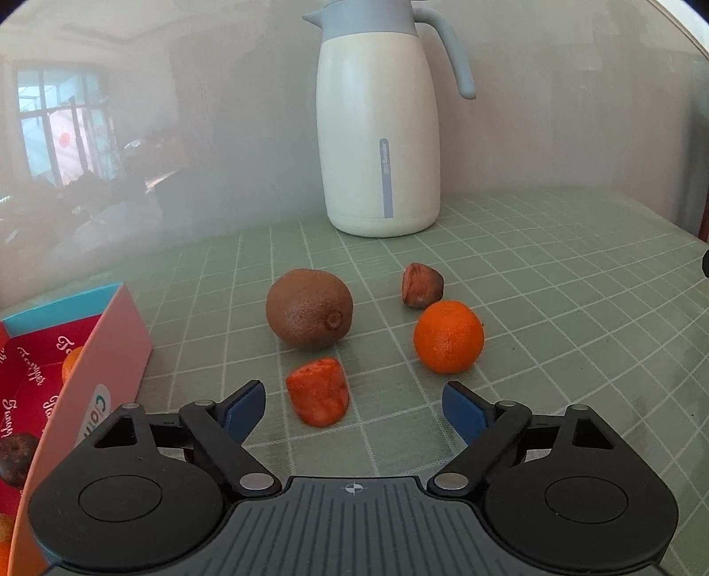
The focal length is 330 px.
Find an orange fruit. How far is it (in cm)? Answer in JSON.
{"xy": [449, 336], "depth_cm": 16.0}
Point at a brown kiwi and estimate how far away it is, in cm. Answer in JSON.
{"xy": [309, 305], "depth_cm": 17.8}
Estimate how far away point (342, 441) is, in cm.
14.7
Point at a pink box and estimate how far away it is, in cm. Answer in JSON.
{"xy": [102, 321], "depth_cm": 14.8}
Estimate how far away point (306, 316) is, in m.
0.177
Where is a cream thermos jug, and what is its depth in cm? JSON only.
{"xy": [375, 99], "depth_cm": 25.3}
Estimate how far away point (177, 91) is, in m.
0.293
